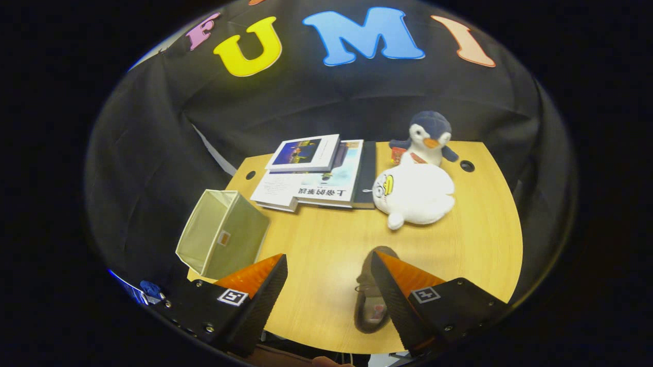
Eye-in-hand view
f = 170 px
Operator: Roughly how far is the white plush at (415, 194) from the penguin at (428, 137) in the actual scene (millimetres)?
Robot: 139 mm
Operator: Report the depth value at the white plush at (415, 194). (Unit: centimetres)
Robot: 30.5 cm
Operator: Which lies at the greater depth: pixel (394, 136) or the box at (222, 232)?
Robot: Pixel (394, 136)
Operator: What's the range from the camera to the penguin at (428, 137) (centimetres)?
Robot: 29.3 cm
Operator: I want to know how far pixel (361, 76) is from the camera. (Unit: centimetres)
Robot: 46.8 cm
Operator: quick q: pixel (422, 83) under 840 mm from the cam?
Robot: Yes
